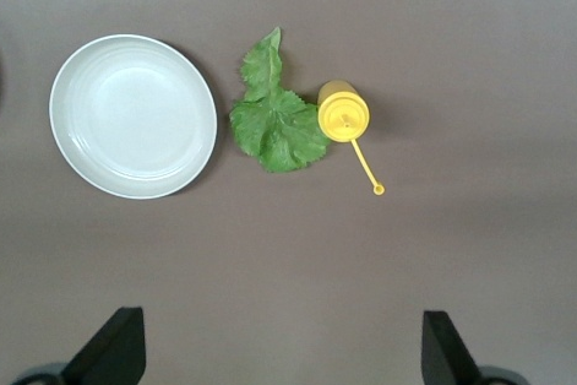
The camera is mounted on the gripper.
Operator: what in-plane offset gets the end effector aligned with the green lettuce leaf located at column 276, row 129 in the wrist cam view
Use cm.
Robot: 3.7 to the left, then 3.6 up
Operator: The yellow squeeze bottle located at column 344, row 115 sideways from the fingers: how far? Use cm.
Robot: 3.7 to the right
Operator: What forward advance puts the fingertips level with the green lettuce leaf located at column 276, row 129? Use cm.
Robot: 41.4
Operator: If we only count the gripper's forward direction, how far is the yellow squeeze bottle located at column 344, row 115 from the fingertips? Use cm.
Robot: 27.9
Operator: In the wrist image, what vertical offset does the yellow squeeze bottle located at column 344, row 115 have from the end effector's pointing axis? Use cm.
Robot: 5.8 up
